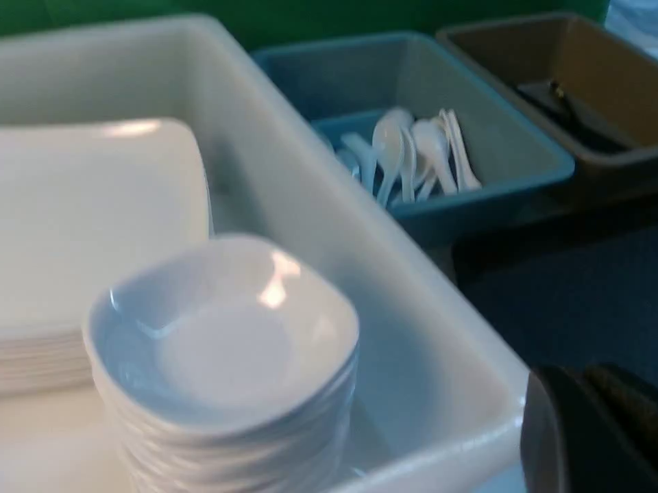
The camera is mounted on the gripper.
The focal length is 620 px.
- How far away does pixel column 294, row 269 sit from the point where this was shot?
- 353 millimetres.
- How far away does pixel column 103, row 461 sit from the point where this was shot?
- 412 millimetres.
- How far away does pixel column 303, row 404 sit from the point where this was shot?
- 283 millimetres.
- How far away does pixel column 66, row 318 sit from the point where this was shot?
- 408 millimetres.
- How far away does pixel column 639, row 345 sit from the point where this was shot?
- 513 millimetres.
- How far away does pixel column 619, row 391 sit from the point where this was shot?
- 101 millimetres.
